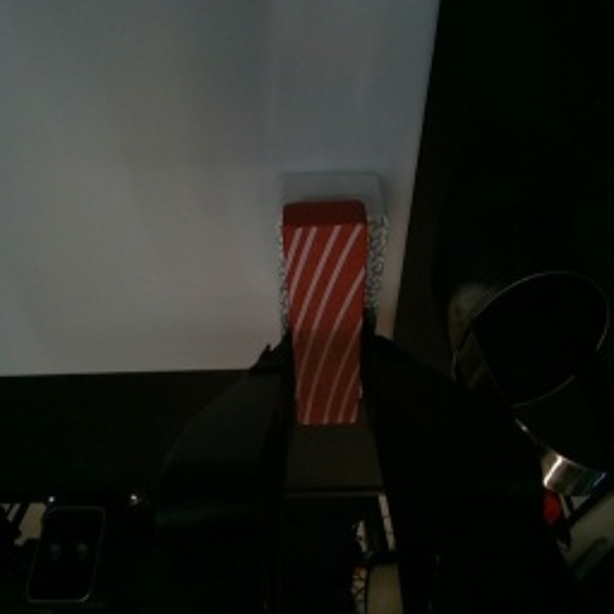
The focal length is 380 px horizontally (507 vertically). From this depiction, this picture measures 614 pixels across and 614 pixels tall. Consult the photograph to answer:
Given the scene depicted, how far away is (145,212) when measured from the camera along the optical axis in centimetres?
13.4

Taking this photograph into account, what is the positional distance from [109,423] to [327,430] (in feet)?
0.381

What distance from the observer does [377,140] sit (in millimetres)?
122

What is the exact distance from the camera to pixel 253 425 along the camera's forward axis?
8.4 cm

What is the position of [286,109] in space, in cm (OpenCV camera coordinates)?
(-0.7, -4.6, 11.7)

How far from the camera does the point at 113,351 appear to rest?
0.562ft

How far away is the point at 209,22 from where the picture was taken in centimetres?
10.6

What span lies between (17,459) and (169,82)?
0.201 m

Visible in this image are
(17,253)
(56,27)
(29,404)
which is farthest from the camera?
(29,404)

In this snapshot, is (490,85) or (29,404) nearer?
(490,85)

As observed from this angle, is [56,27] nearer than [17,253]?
Yes

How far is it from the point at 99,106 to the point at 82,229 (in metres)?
0.038

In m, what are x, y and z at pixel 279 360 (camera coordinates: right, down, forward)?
(-0.009, 0.013, 0.118)

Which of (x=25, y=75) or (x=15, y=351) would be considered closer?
(x=25, y=75)

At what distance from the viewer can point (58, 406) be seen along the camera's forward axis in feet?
0.633

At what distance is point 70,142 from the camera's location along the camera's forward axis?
122 mm

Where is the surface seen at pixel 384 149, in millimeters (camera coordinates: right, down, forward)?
(25, -38, 123)

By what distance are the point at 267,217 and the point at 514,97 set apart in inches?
3.32

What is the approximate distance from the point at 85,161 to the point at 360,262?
0.313 feet

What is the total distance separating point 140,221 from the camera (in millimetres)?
136

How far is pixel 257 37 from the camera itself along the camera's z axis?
0.108 meters

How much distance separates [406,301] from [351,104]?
0.065m

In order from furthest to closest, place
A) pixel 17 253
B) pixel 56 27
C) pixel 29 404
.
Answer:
1. pixel 29 404
2. pixel 17 253
3. pixel 56 27
